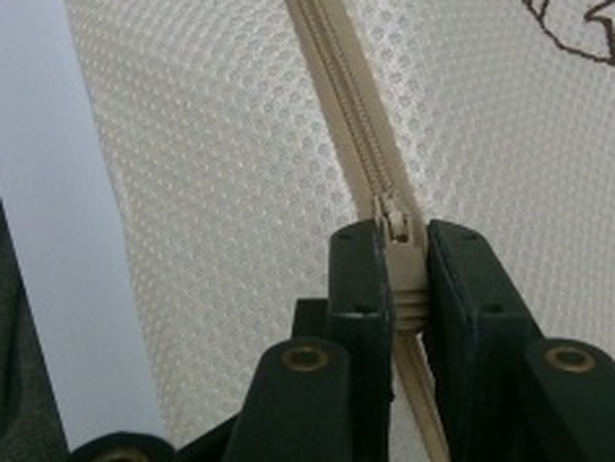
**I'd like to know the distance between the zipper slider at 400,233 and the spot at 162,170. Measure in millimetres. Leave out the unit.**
74

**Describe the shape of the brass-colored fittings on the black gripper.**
They are round rings with a hole in the middle.

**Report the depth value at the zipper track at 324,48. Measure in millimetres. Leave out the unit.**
135

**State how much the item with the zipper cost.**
Can't tell from the photo.

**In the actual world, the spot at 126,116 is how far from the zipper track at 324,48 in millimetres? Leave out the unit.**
56

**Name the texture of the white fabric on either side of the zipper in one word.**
Mesh

